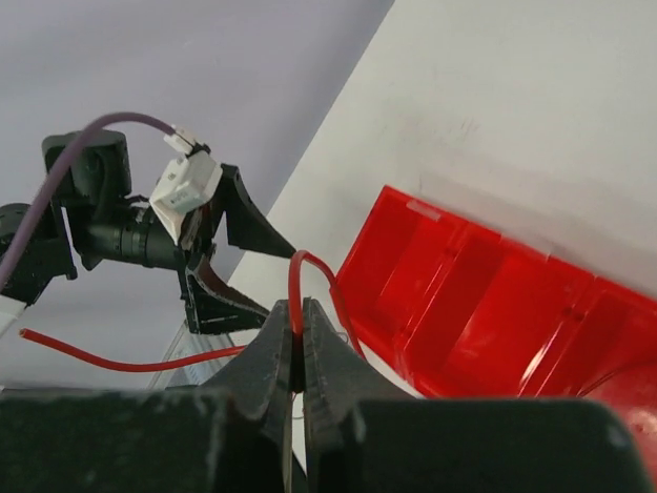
Q1. Using depth, how far is the point at x=458, y=164 from the point at x=476, y=54? I need it in mm. Roughly is fine.
A1. The segment joining the point at x=458, y=164 and the point at x=476, y=54 has a length of 152 mm.

Q2. Tell me the distance from the viewpoint to the point at x=417, y=281. I need it in mm. Roughly is fine.
A2. The photo places the point at x=417, y=281 at a depth of 547 mm.

Q3. Tell me how far into the scene the point at x=603, y=128 sits, measured from the camera. I need it in mm. Roughly is fine.
A3. The point at x=603, y=128 is at a depth of 455 mm.

Q4. Depth estimate for the point at x=267, y=397, please. I need it in mm. Roughly is fine.
A4. The scene depth at the point at x=267, y=397 is 71 mm.

Q5. How far is the point at x=258, y=89 from me, looking through this camera? I need it in mm. Roughly is fine.
A5. Along the camera's viewing axis, the point at x=258, y=89 is 736 mm out.

